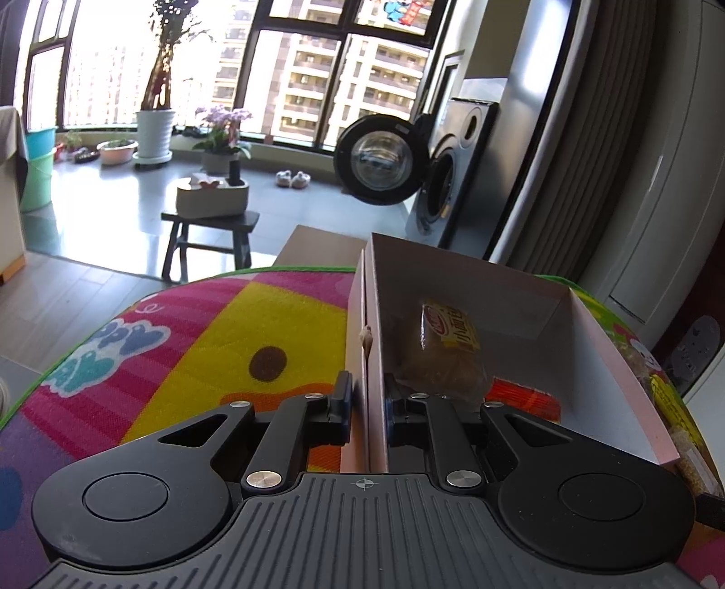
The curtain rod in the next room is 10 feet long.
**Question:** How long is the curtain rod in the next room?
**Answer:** The curtain rod in the next room is 10 feet long.

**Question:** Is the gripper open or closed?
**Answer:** The gripper is nearly closed, with its fingers on either side of the box wall.

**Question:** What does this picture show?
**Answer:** A black gripper is at the wall of an open box holding a few packets, on a colourful mat in a bright home with large windows.

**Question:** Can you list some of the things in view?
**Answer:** Box, packets, colourful mat, stool, potted plants, washing machine

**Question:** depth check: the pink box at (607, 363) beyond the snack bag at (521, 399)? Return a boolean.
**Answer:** True

